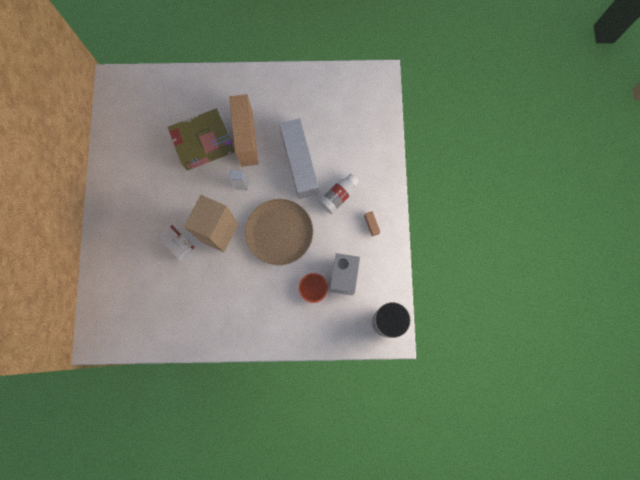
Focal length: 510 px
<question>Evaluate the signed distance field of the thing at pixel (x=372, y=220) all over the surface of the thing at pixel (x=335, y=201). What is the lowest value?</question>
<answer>Approx. 54 mm.</answer>
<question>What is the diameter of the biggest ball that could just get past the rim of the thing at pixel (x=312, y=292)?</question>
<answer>Approx. 60 mm.</answer>
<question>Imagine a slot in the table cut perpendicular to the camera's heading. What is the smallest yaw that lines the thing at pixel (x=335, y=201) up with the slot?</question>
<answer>Approx. 46°.</answer>
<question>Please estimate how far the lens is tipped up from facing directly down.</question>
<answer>Approx. 12°.</answer>
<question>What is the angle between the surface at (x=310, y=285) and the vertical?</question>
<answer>Approx. 90°.</answer>
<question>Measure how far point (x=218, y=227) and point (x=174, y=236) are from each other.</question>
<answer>Approx. 165 mm.</answer>
